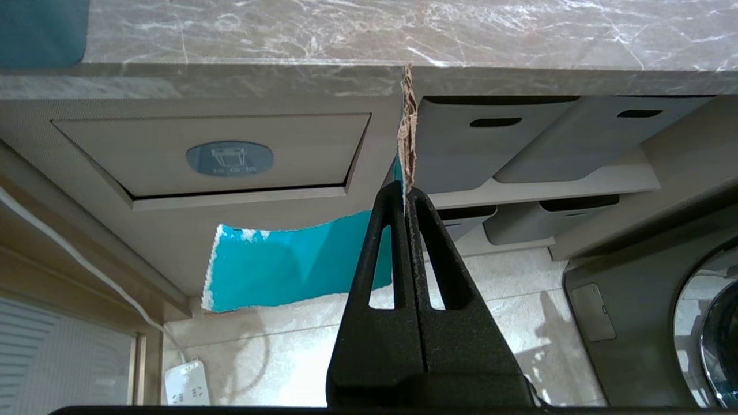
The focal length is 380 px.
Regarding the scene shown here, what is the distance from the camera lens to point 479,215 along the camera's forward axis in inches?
35.41

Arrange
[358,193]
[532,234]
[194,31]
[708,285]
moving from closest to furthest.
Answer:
[194,31]
[358,193]
[708,285]
[532,234]

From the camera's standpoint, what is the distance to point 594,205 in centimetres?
98.3

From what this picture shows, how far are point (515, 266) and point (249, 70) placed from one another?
1.149 meters

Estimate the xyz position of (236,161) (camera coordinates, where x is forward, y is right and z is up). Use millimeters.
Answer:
(470, -165, 66)

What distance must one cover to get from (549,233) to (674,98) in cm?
65.7

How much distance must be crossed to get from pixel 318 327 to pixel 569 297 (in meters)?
0.809

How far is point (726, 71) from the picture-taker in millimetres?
388

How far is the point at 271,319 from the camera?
3.413ft

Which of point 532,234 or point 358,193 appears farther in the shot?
point 532,234

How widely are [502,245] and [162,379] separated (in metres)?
1.044

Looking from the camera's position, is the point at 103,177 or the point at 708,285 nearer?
the point at 103,177

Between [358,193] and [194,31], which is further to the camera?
[358,193]

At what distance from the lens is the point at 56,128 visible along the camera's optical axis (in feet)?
1.125

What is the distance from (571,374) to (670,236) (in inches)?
19.85

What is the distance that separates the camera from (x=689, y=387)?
2.812 feet

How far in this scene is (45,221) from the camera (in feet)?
1.382

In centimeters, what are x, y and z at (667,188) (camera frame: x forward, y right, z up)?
(86.6, 70.4, 5.9)

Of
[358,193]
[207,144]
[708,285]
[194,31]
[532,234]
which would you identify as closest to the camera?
[194,31]

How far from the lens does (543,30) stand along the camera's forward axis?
35.8 centimetres

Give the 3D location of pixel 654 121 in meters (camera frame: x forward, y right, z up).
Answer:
(0.620, 0.480, 0.154)

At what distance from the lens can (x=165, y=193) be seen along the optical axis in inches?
20.83

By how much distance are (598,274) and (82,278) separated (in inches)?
48.37
